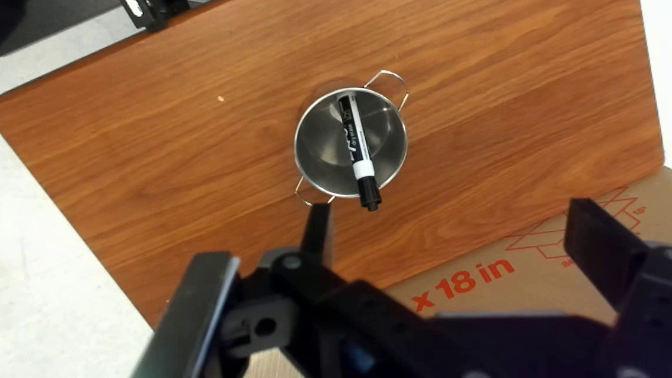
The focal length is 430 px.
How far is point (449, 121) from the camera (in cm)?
44.5
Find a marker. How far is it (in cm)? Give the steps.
Location: (346, 101)
Edge pixels: (345, 94), (373, 210)
Apparent size = sqrt((373 - 345)^2 + (210 - 94)^2) = 119 px
True size: about 10.8 cm
Depth = focal length * true size / apparent size = 430 * 10.8 / 119 = 39.0 cm
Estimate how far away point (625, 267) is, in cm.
12.0
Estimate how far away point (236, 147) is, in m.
0.426
